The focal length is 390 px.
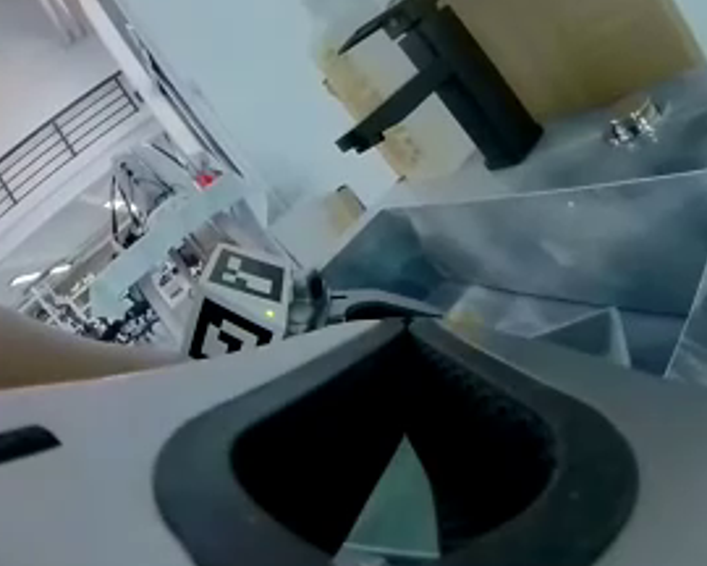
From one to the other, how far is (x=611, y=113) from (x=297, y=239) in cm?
113.6

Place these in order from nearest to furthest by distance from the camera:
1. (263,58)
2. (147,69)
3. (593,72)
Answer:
(593,72)
(263,58)
(147,69)

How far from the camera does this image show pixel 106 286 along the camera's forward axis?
4.492 feet

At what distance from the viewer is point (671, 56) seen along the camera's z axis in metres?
0.20

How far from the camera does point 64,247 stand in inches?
238.95

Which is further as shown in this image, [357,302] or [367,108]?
[367,108]

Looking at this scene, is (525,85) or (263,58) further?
(263,58)

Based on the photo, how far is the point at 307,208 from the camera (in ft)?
4.34

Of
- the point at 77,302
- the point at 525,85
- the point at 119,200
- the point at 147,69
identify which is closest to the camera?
the point at 525,85

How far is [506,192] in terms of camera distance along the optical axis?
0.947 ft

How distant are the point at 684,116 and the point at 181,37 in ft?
5.50

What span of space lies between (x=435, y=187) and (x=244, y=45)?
2.610 ft

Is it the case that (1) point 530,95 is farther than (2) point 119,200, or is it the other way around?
(2) point 119,200

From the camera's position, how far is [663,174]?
0.534ft

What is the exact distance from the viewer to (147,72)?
4.90 meters

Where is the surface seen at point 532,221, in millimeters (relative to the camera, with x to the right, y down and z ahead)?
(136, -41, 282)

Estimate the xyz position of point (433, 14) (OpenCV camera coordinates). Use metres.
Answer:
(0.060, -0.210, 0.258)

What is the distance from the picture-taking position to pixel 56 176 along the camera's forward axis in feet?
19.16

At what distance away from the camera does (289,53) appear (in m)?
0.75

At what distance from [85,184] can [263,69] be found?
6.68 metres

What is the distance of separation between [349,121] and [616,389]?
79.3cm

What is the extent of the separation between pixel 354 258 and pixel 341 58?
243mm

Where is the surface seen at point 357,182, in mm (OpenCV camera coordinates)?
(7, -262, 1030)
